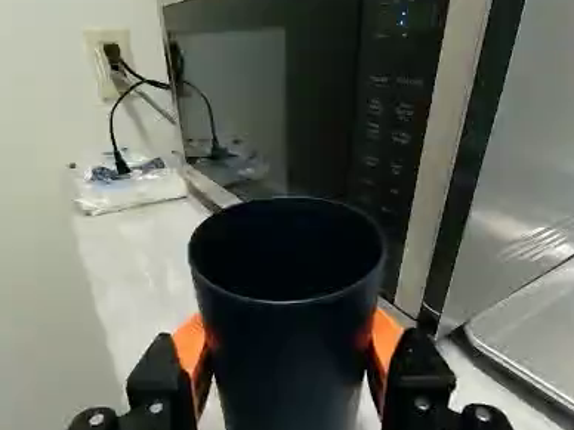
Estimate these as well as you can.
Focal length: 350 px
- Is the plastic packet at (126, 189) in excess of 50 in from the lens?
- no
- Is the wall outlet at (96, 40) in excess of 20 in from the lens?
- yes
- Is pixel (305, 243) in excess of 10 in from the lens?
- no
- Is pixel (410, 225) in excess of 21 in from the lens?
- no
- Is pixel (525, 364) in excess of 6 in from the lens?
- yes
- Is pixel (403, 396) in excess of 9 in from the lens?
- no
